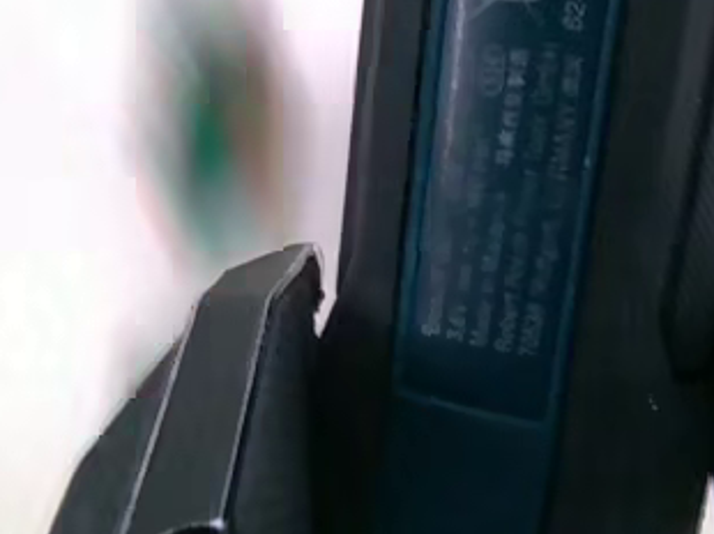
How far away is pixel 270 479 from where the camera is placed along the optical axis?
0.071m

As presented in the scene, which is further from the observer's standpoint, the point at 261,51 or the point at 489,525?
the point at 261,51

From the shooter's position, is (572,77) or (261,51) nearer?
(572,77)

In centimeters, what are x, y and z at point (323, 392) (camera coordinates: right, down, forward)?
(-0.3, 1.1, 8.5)

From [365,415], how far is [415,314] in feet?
0.037

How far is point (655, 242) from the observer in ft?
0.228

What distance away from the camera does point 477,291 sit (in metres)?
0.072

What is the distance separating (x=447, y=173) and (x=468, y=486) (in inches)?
1.06

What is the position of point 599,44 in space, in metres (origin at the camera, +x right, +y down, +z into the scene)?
(0.018, -0.016, 0.064)

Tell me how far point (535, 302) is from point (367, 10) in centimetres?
2.8

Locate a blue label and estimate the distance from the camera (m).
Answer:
[533, 74], 0.067 m

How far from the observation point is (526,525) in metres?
0.077

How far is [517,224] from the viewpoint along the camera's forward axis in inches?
2.75

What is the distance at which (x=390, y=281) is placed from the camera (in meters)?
0.077

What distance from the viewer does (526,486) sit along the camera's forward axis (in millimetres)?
76

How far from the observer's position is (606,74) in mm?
65
